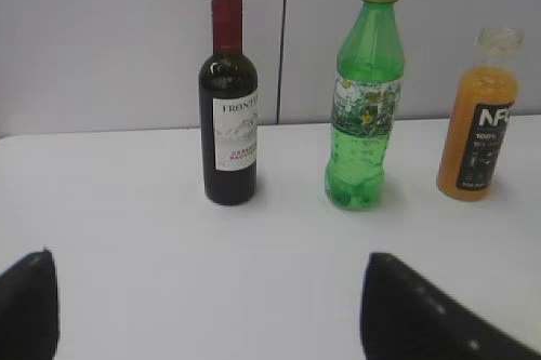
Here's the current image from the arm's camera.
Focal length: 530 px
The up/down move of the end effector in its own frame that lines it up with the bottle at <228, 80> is 3cm down.
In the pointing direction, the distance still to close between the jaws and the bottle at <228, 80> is 37cm.
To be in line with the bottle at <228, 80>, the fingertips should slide 2cm to the right.
